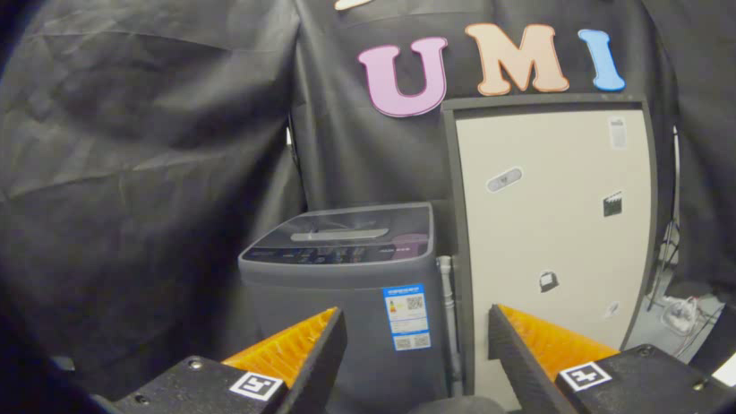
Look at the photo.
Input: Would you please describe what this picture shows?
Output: A gripper with orange fingers faces a dark grey washing machine and a pale panel with stickers, in front of black fabric with the colourful letters U, M and I on it.
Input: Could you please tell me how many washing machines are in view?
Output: Just one.
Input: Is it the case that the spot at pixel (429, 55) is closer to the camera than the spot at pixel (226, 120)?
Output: No
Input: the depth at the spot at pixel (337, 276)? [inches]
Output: 16.8 inches
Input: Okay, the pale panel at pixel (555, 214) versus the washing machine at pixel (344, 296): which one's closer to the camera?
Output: The pale panel
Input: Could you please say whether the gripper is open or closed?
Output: It is open.
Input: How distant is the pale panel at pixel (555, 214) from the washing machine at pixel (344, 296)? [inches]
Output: 13.6 inches
